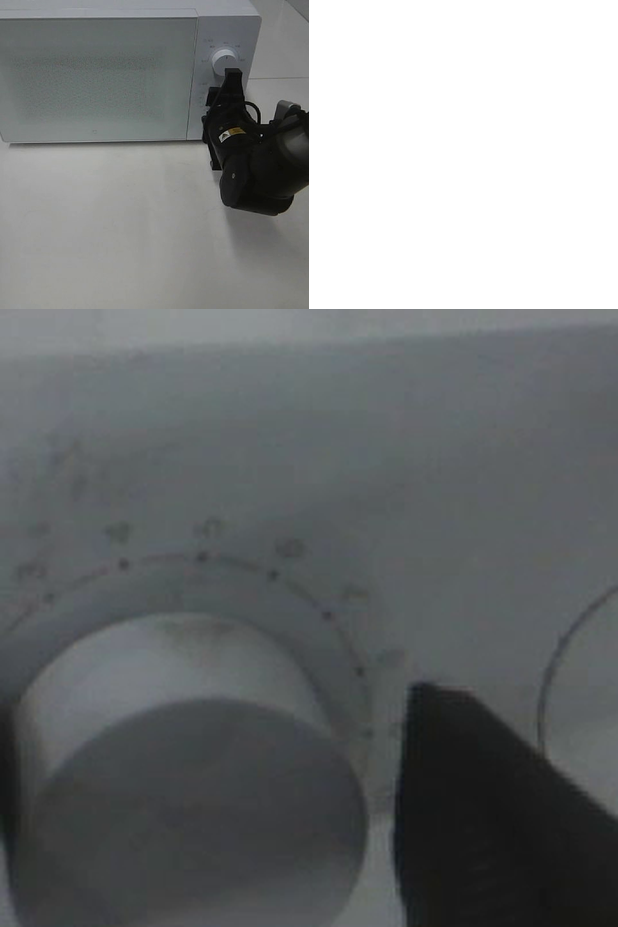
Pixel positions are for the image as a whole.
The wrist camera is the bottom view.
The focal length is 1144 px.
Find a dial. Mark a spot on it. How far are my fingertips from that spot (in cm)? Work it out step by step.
Where the fingertips would meet: at (185, 775), depth ~ 12.0 cm
Dial: at (180, 661), depth ~ 11.3 cm
Ahead = object depth - fingertip depth = 11.3 - 12.0 = -0.7 cm
Right of the fingertips ~ 0.0 cm
Down from the fingertips ~ -1.3 cm
Total distance = sqrt(ahead**2 + right**2 + down**2) = sqrt((-0.7)**2 + 0.0**2 + (-1.3)**2) = 1.5 cm
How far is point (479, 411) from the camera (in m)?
0.123
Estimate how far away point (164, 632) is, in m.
0.119
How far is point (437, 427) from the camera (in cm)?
12.3
